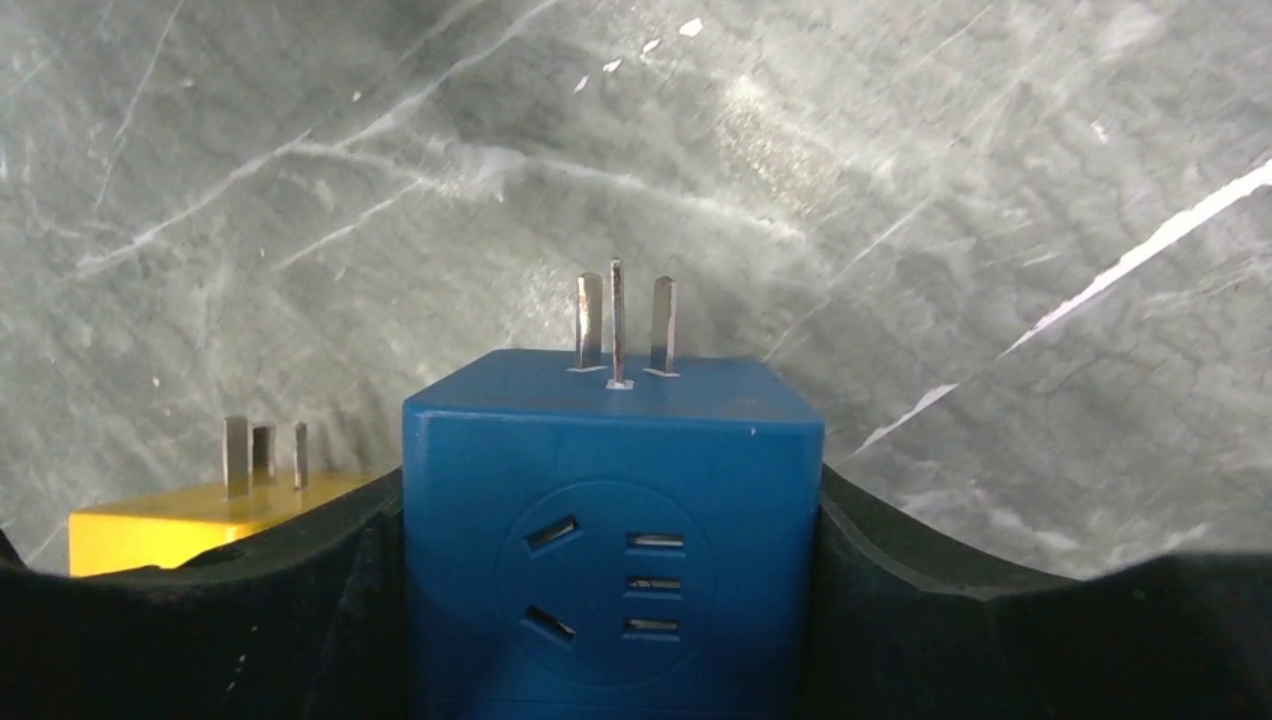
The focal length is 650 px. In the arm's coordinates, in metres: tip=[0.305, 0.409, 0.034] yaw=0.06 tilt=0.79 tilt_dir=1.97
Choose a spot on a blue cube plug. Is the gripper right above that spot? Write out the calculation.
Blue cube plug: at (600, 422)
Where the gripper would land: (651, 419)
Gap right in the image ≈ 0.018 m (measured parallel to the ground, though from here the point appears left of the landing spot)
Gap up in the image ≈ 0.018 m
Image right, in the arm's axes = (cos(yaw), sin(yaw)) = (cos(0.06), sin(0.06)) = (0.998, 0.060)
Image up, in the arm's axes = (-sin(yaw), cos(yaw)) = (-0.060, 0.998)
Move = gap right × image right + gap up × image up = 0.018 × (0.998, 0.060) + 0.018 × (-0.060, 0.998) = (0.017, 0.019) m
New position = tip + move = (0.305, 0.409) + (0.017, 0.019) = (0.322, 0.428) m
Distance to move = √(0.017² + 0.019²) = 0.025 m
Lined up (within 0.02 m)? 0.025 ≥ 0.02, so no
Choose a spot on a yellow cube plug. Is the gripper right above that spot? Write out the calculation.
Yellow cube plug: at (149, 537)
Where the gripper would land: (651, 419)
Gap right in the image ≈ -0.099 m
Gap up in the image ≈ -0.021 m
Image right, in the arm's axes = (cos(yaw), sin(yaw)) = (cos(0.06), sin(0.06)) = (0.998, 0.060)
Image up, in the arm's axes = (-sin(yaw), cos(yaw)) = (-0.060, 0.998)
Move = gap right × image right + gap up × image up = -0.099 × (0.998, 0.060) + (-0.021) × (-0.060, 0.998) = (-0.098, -0.027) m
New position = tip + move = (0.305, 0.409) + (-0.098, -0.027) = (0.207, 0.382) m
Distance to move = √((-0.098)² + (-0.027)²) = 0.102 m
Lined up (within 0.02 m)? 0.102 ≥ 0.02, so no
